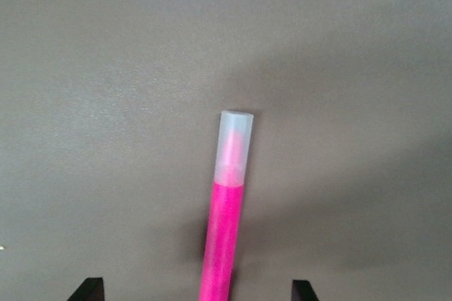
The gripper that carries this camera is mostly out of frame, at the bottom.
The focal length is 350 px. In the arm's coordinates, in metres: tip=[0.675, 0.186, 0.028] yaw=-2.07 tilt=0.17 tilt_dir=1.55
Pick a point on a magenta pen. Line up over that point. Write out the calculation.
Magenta pen: pixel (224, 244)
Going straight down, the gripper lands at: (209, 270)
Gap right in the image ~ 0.009 m
Gap up in the image ~ 0.015 m
Image right, in the arm's axes = (cos(yaw), sin(yaw)) = (cos(-2.07), sin(-2.07)) = (-0.479, -0.878)
Image up, in the arm's axes = (-sin(yaw), cos(yaw)) = (0.878, -0.479)
Move = gap right * image right + gap up * image up = 0.009 * (-0.479, -0.878) + 0.015 * (0.878, -0.479) = (0.009, -0.015) m
Target = tip + move = (0.675, 0.186) + (0.009, -0.015) = (0.684, 0.171) m
Length of the move = sqrt(0.009**2 + (-0.015)**2) = 0.017 m
Lined up before the move (within 0.02 m)? 0.017 < 0.02, so yes
